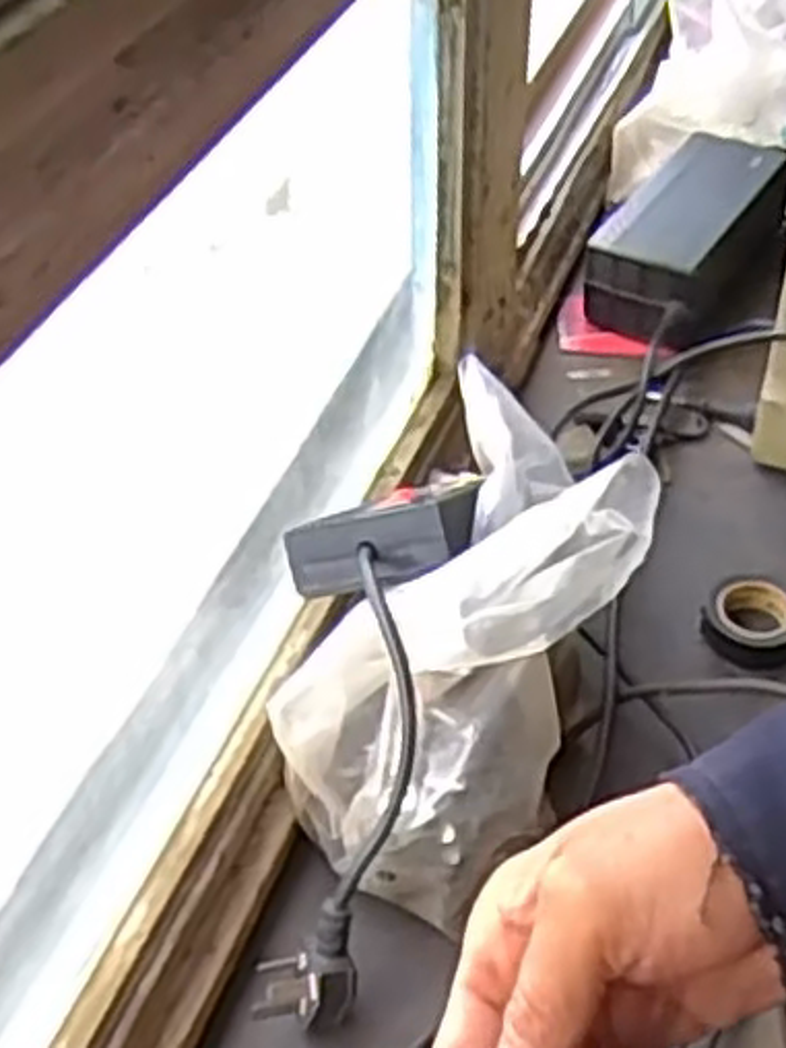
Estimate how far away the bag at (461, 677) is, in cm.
49.9
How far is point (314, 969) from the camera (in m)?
0.453
